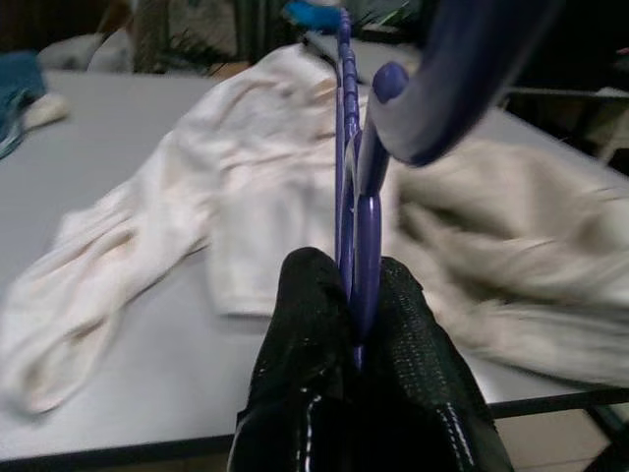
* **depth offset the point at <127, 244> relative to the point at <600, 223>:** 0.05 meters
* **depth offset the point at <497, 273> relative to the point at <59, 411>:** 0.06 meters
* **depth offset the point at <266, 143> relative to the point at <161, 273>:** 0.08 meters
